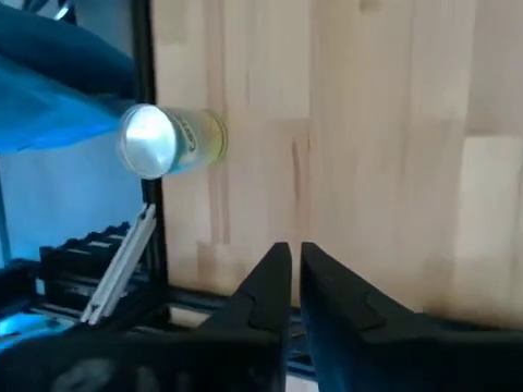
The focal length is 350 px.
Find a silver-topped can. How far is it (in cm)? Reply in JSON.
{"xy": [172, 139], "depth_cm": 30.6}
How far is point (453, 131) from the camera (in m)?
0.307
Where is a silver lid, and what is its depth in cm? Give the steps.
Position in the image: (148, 135)
Endpoints: (148, 105), (148, 178)
Size in pixels = 178 − 105 = 73 px
Real size ≈ 6.5 cm
Depth = focal length × real size ÷ size in pixels = 350 × 6.5 ÷ 73 = 31.2 cm
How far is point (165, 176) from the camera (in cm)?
43.9
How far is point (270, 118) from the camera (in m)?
0.370
